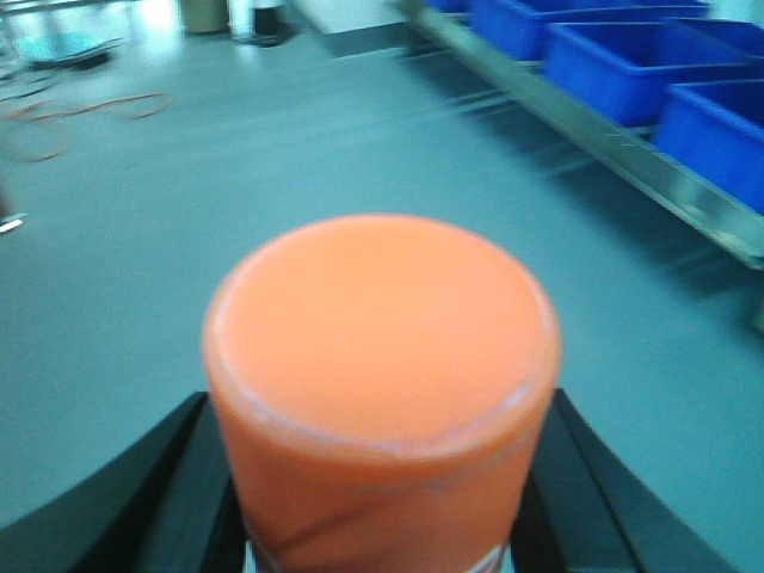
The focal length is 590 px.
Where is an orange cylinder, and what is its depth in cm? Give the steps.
Position in the image: (379, 358)
Endpoints: (210, 393), (553, 393)
Span in pixels = 553 - 210 = 343 px
True span ≈ 4.3 cm
Distance = focal length × true span / span in pixels = 590 × 4.3 / 343 = 7.4 cm
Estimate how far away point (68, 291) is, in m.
1.59
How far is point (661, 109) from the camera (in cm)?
152.1
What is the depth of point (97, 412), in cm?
133.0
